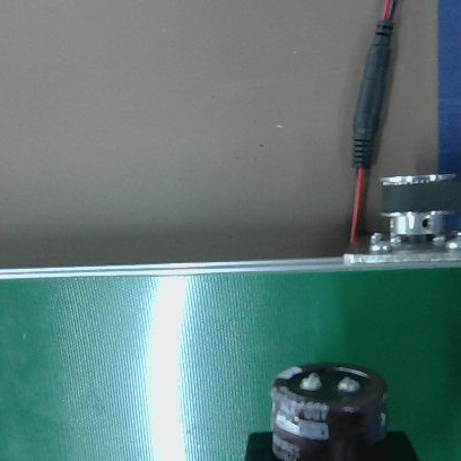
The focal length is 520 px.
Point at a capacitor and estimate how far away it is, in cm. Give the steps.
Pixel: (328, 407)
Opposite edges: (272, 452), (378, 453)
Apparent span = √((378 − 272)² + (453 − 452)²) = 106 px
True span ≈ 2.7 cm
Distance = focal length × true span / apparent span = 520 × 2.7 / 106 = 13.2 cm
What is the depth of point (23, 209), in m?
0.264
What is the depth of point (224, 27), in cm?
23.4
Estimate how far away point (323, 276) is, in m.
0.175
